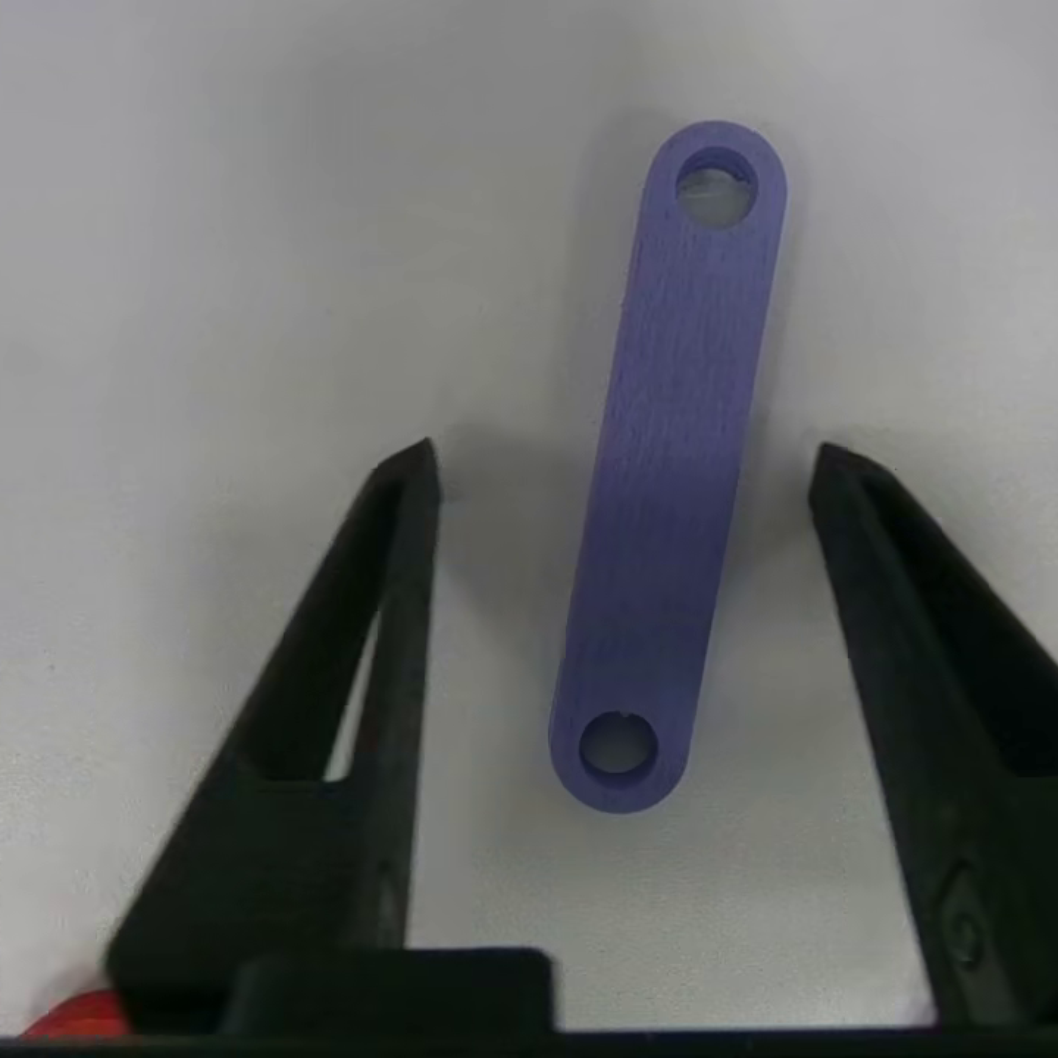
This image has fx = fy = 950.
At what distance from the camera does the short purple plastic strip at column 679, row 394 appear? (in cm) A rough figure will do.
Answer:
Approximately 12 centimetres.
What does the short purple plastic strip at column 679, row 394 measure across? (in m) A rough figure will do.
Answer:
Approximately 0.02 metres.
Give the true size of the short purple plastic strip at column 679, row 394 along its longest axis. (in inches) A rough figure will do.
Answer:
Approximately 3 inches.
